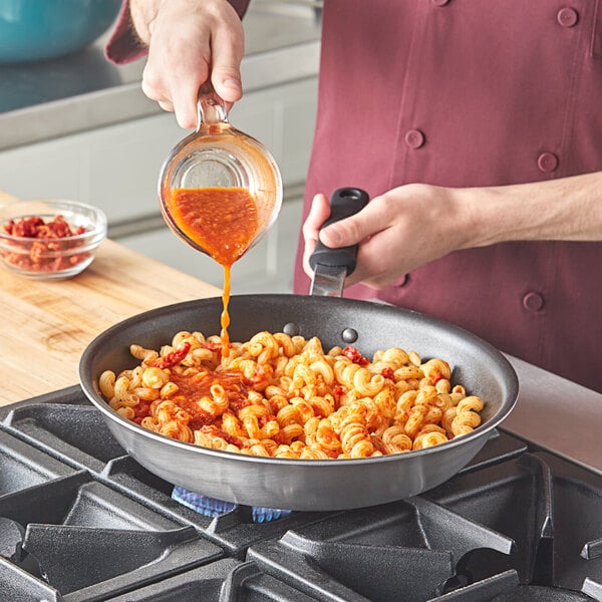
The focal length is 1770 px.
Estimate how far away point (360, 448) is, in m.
1.162
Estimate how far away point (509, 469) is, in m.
1.221
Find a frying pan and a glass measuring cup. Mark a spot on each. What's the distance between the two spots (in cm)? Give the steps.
Frying pan: pixel (305, 473), depth ≈ 109.3 cm
Glass measuring cup: pixel (219, 185), depth ≈ 131.8 cm
Difference across the image ≈ 20.3 cm
Depth difference = 131.8 - 109.3 = 22.5 cm
Straight-line distance = sqrt(difference across the image^2 + depth difference^2) = sqrt(20.3^2 + 22.5^2) = 30.3 cm
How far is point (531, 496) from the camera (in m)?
1.208
